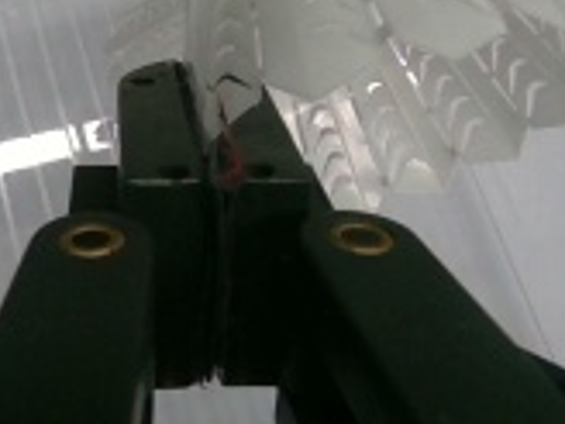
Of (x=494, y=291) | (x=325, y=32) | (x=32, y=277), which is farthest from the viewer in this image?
(x=494, y=291)

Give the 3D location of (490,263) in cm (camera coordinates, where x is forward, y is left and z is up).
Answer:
(22.8, -5.8, -1.4)

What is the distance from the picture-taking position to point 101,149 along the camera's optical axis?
0.202 m

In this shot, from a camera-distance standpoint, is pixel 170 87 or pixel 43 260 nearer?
pixel 43 260

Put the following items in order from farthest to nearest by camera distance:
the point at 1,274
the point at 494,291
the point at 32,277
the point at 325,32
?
the point at 494,291
the point at 1,274
the point at 325,32
the point at 32,277

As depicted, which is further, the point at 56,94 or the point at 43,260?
the point at 56,94

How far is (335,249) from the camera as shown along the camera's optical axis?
0.263 feet

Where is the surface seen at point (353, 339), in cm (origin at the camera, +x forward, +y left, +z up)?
(6.9, -0.6, -1.1)

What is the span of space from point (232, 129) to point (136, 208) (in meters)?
0.020

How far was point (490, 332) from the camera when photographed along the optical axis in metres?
0.071

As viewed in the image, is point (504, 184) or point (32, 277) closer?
point (32, 277)

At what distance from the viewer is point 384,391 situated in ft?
0.212

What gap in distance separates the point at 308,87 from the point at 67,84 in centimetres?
12.0

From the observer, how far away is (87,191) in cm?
9.3

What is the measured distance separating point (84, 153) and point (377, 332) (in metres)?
0.148

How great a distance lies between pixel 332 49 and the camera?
0.340ft

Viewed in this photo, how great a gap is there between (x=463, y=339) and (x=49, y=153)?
0.153m

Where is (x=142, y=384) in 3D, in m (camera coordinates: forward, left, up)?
(0.062, 0.012, -0.014)

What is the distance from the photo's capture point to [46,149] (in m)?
0.197

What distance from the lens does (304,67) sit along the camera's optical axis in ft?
0.341

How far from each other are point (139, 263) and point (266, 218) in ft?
0.059

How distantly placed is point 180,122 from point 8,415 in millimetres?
54

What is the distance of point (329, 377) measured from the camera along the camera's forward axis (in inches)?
3.05
